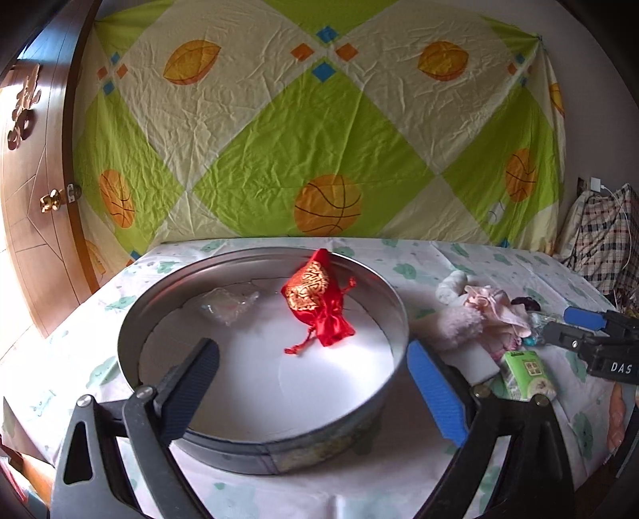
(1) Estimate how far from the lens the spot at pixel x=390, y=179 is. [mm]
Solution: 470 mm
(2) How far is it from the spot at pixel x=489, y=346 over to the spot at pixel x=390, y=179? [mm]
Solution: 383 mm
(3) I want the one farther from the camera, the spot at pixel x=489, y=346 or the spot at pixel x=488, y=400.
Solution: the spot at pixel x=489, y=346
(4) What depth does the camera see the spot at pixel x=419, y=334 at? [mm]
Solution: 211 mm
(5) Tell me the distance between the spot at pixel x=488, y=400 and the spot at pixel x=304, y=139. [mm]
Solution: 487 mm
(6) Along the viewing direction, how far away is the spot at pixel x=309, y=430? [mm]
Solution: 102 mm
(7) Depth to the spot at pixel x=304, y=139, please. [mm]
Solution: 430 mm
